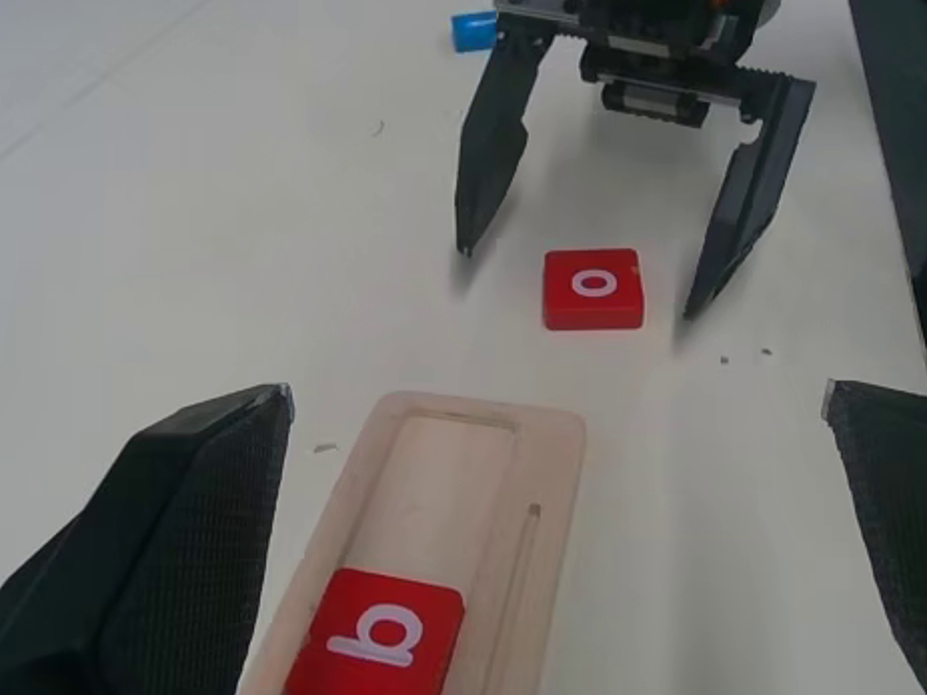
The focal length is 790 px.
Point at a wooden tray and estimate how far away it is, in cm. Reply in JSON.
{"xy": [453, 493], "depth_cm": 20.4}
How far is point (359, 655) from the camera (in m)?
0.161
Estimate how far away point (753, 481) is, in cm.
20.6
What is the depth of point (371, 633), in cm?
16.5
